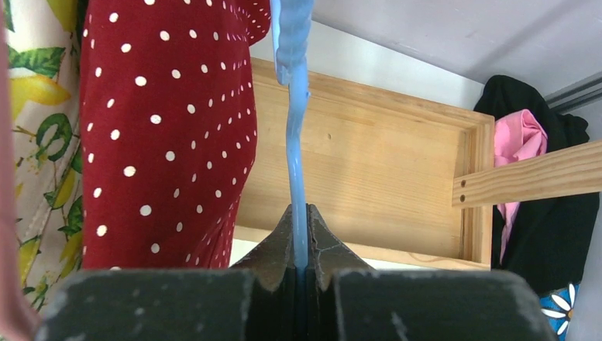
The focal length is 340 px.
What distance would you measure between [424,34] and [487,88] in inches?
5.46

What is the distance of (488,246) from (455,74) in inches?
11.55

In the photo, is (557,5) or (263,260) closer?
(263,260)

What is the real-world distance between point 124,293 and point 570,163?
42.2 centimetres

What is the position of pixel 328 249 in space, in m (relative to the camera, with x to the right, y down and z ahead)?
(0.007, 0.022, 0.092)

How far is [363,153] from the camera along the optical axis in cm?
49.8

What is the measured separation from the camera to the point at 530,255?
18.14 inches

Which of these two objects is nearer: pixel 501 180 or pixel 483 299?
pixel 483 299

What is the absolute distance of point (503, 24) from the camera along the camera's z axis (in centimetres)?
45.6

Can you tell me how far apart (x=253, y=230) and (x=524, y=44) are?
0.47 meters

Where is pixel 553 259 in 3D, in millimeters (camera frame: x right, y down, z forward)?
(350, 123, 454)

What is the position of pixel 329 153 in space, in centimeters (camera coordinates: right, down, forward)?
(4.2, -2.5, 48.8)

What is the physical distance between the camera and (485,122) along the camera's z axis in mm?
501

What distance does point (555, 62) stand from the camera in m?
0.50

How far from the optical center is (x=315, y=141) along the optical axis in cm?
48.7

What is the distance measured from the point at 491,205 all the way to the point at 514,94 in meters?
0.18

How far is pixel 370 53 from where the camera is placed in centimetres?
54.4

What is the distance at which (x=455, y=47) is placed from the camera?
1.716 feet

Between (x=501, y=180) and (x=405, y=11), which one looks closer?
(x=501, y=180)

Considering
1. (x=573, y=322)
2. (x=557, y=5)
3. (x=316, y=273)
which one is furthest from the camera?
(x=573, y=322)

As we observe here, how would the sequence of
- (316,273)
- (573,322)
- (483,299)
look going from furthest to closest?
(573,322) > (316,273) > (483,299)

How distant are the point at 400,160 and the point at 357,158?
0.229 ft

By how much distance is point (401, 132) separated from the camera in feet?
1.70
